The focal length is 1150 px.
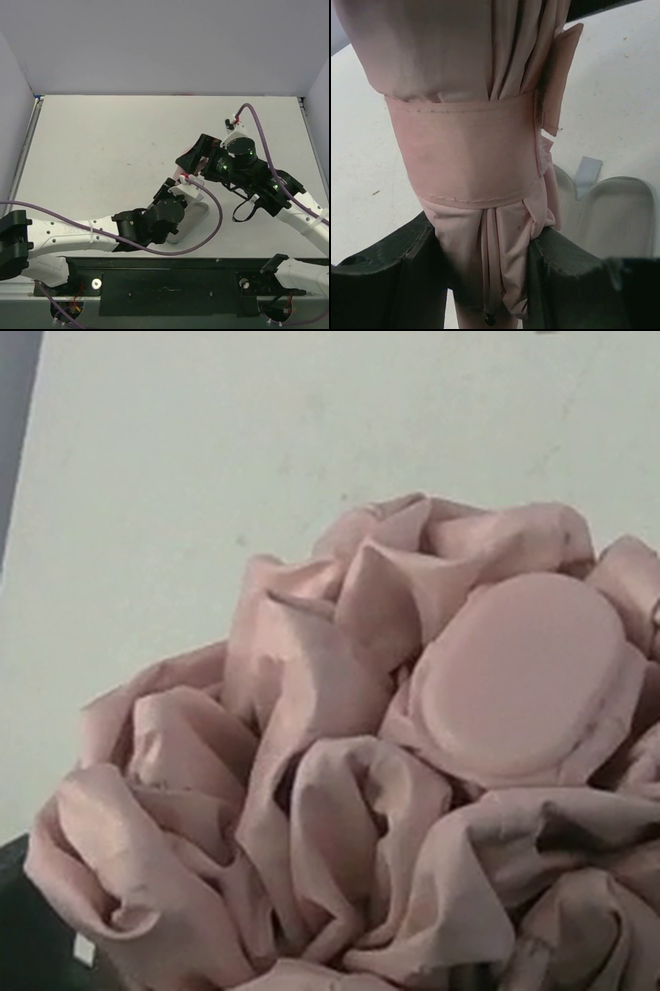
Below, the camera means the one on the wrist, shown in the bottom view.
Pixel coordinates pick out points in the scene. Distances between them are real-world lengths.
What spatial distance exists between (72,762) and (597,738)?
1.964ft

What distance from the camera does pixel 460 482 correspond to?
496mm

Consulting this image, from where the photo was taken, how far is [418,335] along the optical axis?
0.524 metres

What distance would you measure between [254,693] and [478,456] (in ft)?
1.286

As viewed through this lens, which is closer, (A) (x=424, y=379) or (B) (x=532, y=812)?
(B) (x=532, y=812)

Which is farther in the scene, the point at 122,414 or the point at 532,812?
the point at 122,414

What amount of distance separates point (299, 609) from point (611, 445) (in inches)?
14.06

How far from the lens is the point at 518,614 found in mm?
109

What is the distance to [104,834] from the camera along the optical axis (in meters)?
0.109

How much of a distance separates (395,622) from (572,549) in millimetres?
20

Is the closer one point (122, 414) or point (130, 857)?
point (130, 857)

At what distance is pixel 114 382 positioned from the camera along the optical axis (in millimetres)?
690

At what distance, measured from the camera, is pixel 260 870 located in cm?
10.7

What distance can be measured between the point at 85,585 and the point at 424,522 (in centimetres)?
58.8

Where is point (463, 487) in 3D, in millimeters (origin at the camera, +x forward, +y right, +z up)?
(495, 58, 74)

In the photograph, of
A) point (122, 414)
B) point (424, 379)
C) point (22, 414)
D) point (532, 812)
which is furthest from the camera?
point (22, 414)

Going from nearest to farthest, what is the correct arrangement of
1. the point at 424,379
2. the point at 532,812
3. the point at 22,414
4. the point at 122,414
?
the point at 532,812 < the point at 424,379 < the point at 122,414 < the point at 22,414

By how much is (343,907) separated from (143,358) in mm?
609

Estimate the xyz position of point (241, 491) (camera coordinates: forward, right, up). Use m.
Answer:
(0.596, -0.044, 0.086)

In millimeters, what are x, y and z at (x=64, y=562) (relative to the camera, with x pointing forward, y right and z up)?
(705, -157, 59)

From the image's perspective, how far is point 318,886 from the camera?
0.333ft

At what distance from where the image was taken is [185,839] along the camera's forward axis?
11.1 centimetres

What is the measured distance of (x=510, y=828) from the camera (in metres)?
0.097
